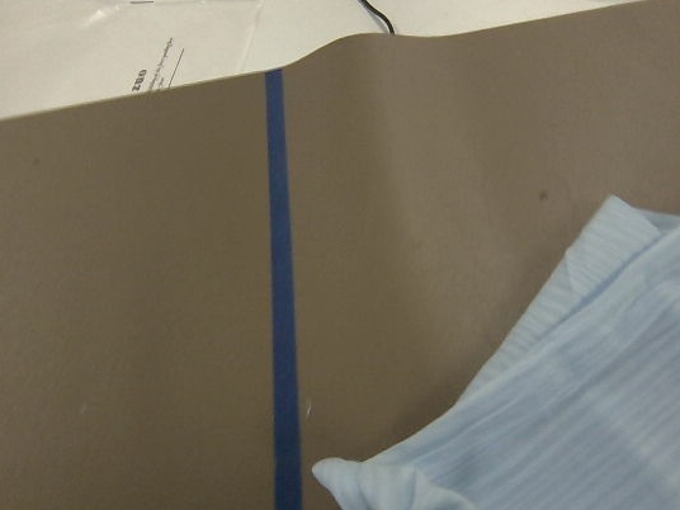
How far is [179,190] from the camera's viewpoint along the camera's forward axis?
29.9 centimetres

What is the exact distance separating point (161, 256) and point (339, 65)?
0.143 m

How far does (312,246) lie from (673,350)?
15.0cm

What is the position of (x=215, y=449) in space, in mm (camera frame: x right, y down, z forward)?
(-47, 74, 225)

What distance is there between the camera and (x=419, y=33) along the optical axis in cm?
50.2

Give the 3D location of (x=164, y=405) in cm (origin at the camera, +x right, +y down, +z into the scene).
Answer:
(-7.1, 6.0, 23.8)

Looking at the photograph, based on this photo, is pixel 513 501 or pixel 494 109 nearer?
pixel 513 501

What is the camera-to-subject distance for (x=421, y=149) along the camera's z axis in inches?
11.43

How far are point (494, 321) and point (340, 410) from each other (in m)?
0.071

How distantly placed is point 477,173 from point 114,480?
20.2cm

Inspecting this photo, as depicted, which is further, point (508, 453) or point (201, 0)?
point (201, 0)

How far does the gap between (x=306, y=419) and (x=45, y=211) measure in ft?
0.594

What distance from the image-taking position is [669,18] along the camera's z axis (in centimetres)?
31.6

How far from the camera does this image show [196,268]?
0.272m

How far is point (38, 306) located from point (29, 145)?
0.364 feet

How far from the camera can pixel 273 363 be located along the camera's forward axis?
24.0cm

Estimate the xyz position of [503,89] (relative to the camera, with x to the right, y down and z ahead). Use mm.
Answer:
(84, -86, 305)

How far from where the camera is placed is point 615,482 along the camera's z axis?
0.647 feet

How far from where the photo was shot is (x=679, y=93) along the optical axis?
11.28 inches

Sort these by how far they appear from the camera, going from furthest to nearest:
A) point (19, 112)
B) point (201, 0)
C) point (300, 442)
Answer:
point (201, 0), point (19, 112), point (300, 442)

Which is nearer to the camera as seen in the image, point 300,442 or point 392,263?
point 300,442

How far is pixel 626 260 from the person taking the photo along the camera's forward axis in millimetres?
233

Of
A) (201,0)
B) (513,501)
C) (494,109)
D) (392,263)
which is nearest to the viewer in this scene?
(513,501)
